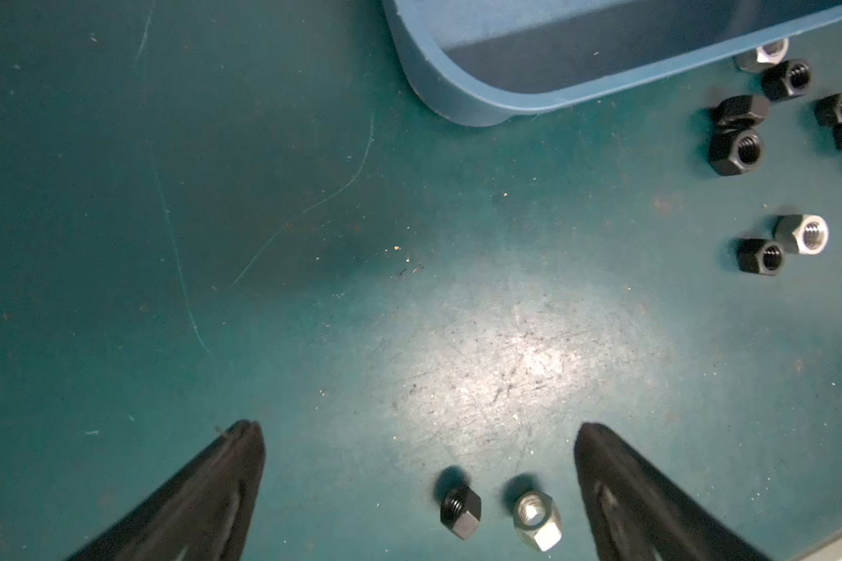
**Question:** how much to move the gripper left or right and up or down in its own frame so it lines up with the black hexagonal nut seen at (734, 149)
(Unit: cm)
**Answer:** right by 18.4 cm, up by 5.1 cm

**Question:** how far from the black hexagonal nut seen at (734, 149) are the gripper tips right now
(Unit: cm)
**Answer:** 23.5 cm

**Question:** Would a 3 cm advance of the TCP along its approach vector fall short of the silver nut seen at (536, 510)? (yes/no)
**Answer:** yes

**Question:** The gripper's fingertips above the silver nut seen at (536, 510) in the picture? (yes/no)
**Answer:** yes

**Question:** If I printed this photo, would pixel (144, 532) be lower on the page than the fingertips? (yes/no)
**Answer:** yes

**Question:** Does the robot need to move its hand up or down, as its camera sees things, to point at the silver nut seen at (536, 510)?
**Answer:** down

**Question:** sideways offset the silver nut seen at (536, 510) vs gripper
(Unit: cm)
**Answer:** right by 6.8 cm

